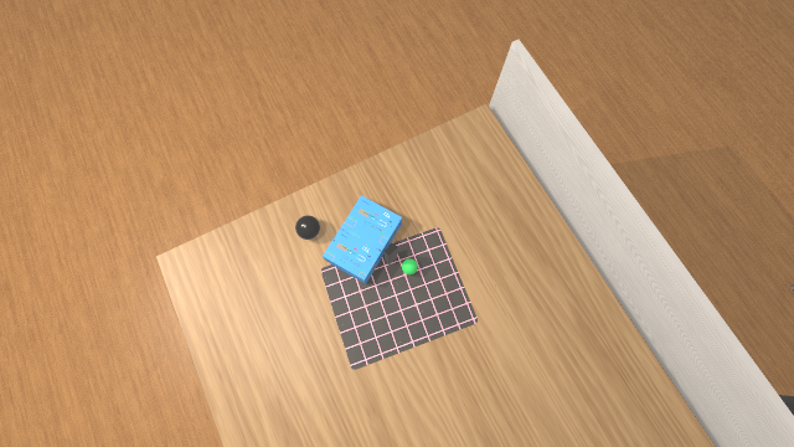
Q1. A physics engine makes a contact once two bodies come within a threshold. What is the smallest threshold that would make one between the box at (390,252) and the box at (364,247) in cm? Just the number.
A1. 1.2

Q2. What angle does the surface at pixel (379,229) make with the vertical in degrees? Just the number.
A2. 90

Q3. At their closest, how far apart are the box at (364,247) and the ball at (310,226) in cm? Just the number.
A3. 5.1

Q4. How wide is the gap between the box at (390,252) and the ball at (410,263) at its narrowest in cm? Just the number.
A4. 2.3

